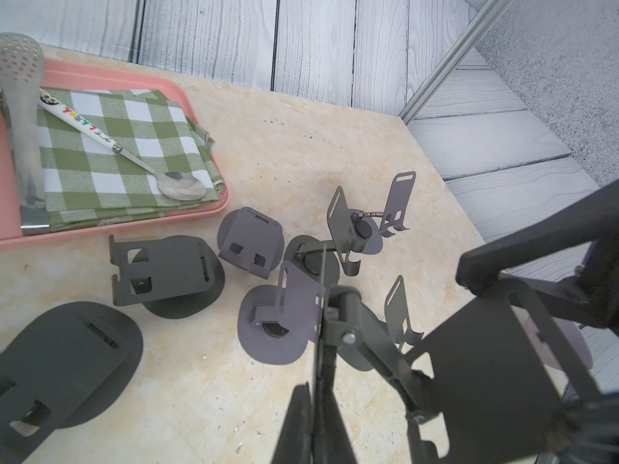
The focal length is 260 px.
<question>Work out whether the spot at (30, 268) or the spot at (312, 408) is the more distant one.</question>
<answer>spot at (30, 268)</answer>
<question>The spot at (331, 125) — depth (cm)? Digits only.</question>
<answer>56.1</answer>
<question>Which has the larger depth value, the spot at (518, 43) or the spot at (259, 248)?</question>
<answer>spot at (518, 43)</answer>
<question>How far into the scene is the spot at (46, 51), counting from the camera (cm)? Digits only.</question>
<answer>31.1</answer>
<question>How far back from the lens is the spot at (533, 235) (cm)? Digits only.</question>
<answer>9.6</answer>
